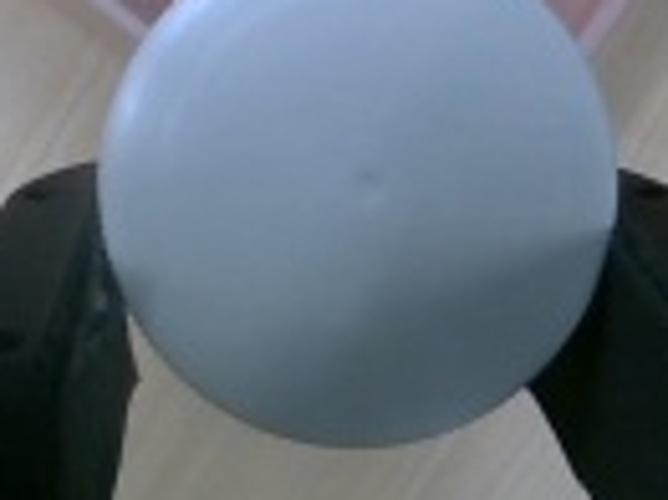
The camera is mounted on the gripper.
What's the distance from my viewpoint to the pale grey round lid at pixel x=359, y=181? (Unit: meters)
Approximately 0.085 m
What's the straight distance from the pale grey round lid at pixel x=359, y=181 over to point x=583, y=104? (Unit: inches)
Approximately 0.7 in
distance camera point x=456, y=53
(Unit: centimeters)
Approximately 8.5 cm
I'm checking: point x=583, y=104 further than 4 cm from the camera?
Yes
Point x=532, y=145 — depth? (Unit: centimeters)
Approximately 8.7 cm
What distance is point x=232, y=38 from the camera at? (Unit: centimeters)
Approximately 8.3 cm
